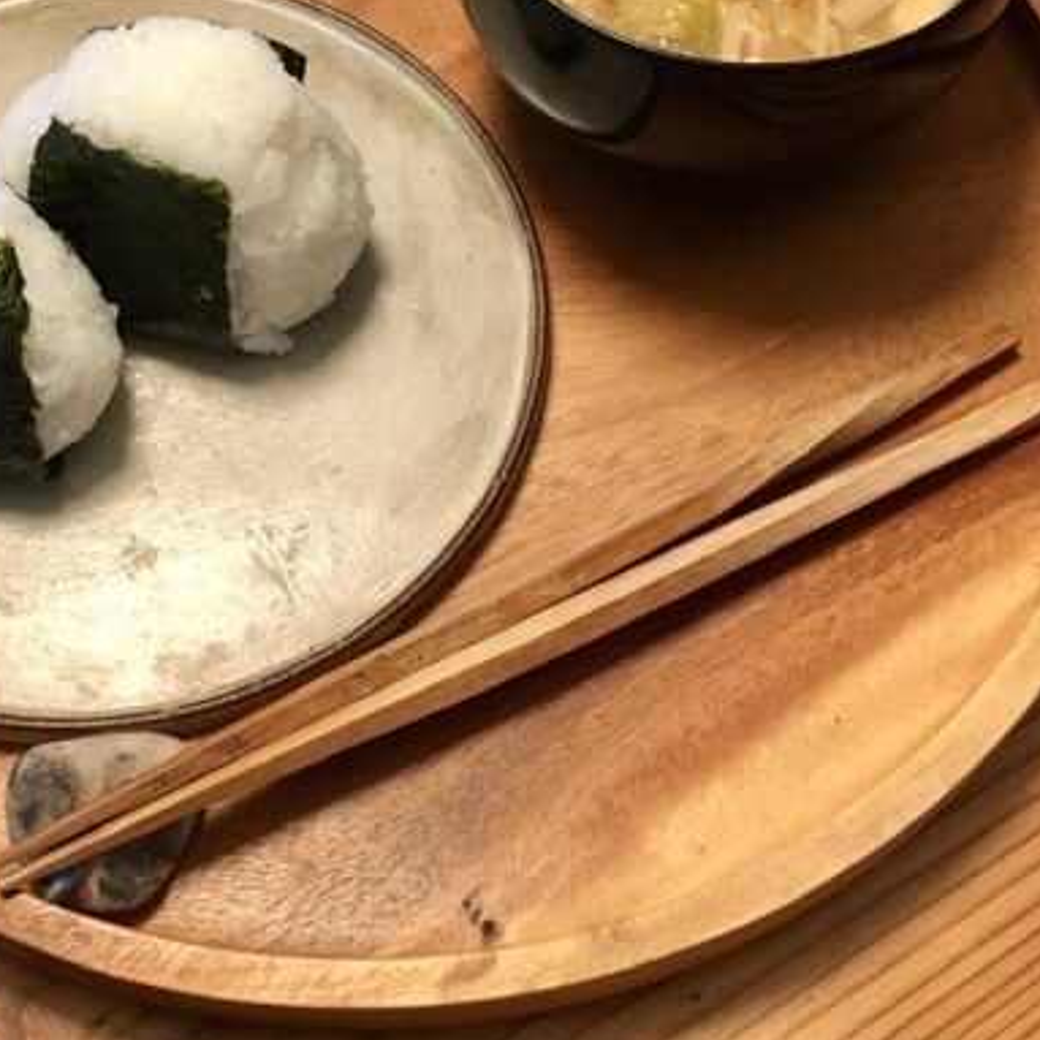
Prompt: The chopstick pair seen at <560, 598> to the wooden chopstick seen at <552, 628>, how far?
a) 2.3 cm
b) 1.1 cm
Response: b)

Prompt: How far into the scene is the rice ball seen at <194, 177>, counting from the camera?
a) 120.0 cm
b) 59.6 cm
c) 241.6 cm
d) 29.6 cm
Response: b)

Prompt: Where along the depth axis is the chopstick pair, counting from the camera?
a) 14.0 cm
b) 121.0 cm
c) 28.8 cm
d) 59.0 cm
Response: d)

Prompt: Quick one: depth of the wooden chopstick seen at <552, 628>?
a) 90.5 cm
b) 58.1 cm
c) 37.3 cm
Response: b)

